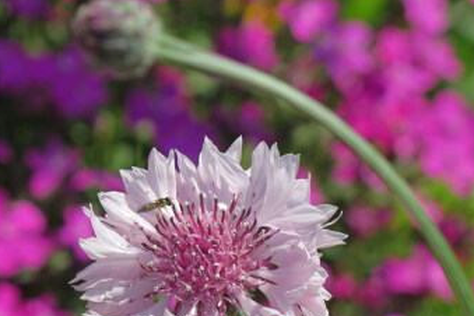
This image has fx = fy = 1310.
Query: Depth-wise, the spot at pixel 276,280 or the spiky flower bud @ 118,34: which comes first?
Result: the spot at pixel 276,280
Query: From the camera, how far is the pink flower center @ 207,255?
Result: around 0.198 m
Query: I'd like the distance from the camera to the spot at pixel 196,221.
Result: around 0.202 m
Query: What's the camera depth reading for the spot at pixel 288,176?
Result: around 0.186 m
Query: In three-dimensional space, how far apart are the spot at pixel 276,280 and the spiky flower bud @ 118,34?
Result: around 0.055 m
